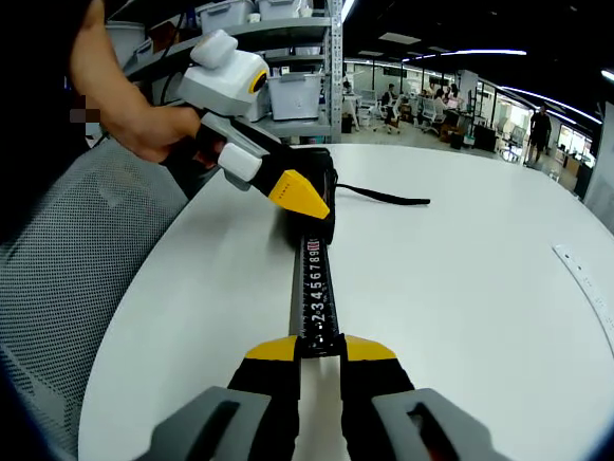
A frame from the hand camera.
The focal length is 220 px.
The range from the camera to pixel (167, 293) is 0.180 m.
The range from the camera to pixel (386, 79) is 4.761 m.
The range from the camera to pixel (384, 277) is 0.187 m.
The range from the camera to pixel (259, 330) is 0.152 m.
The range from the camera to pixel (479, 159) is 0.509 m.
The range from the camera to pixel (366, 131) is 3.934 m.
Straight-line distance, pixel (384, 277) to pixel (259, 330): 0.114 m.
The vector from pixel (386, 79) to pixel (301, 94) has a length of 5.464 m.
